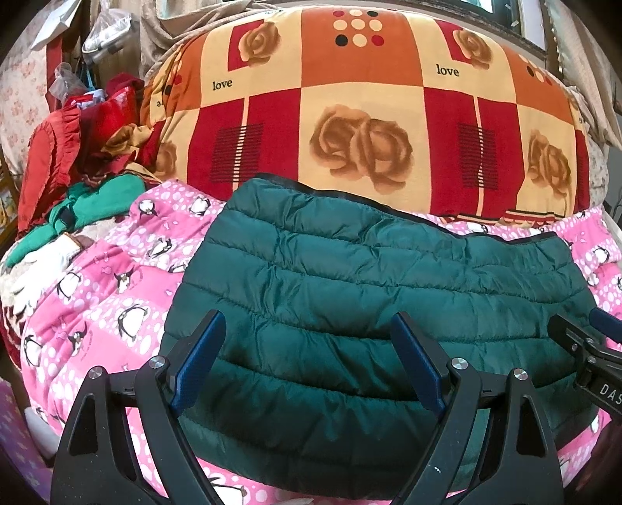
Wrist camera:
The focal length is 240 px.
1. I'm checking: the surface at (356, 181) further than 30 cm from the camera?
yes
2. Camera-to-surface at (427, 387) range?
7.1 cm
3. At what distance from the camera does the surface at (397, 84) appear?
37.7 cm
